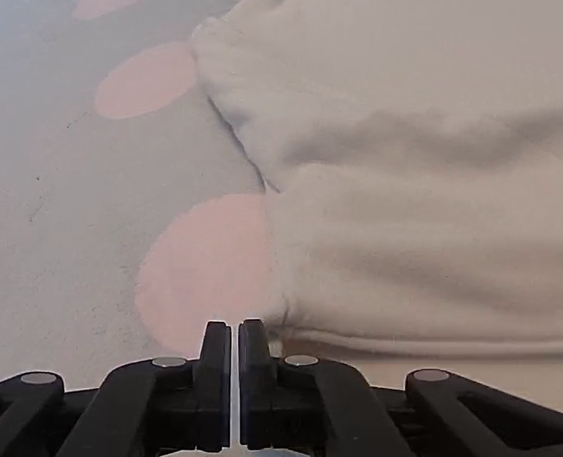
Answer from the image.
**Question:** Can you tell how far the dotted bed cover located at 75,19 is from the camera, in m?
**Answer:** Maybe 0.425 metres.

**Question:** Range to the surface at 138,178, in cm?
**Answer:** Close to 27.9 centimetres.

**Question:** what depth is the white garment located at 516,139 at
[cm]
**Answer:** Around 21.9 centimetres.

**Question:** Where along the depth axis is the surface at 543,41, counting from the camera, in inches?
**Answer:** About 10.7 inches.

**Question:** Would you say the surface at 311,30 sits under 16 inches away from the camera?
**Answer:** Yes.

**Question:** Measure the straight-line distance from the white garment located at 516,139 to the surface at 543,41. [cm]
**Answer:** Close to 9.1 centimetres.

